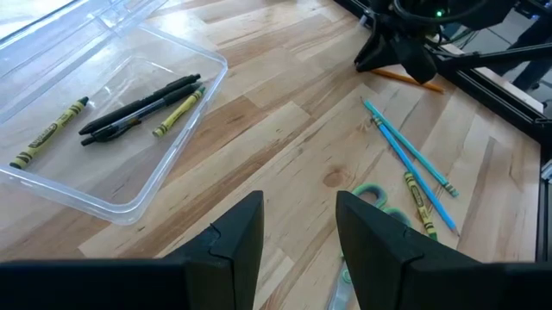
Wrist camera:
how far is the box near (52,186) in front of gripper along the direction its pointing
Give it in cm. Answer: 10.6 cm
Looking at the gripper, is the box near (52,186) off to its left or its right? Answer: left
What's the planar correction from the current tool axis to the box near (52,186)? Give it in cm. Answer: left 19.5 cm; down 4.4 cm
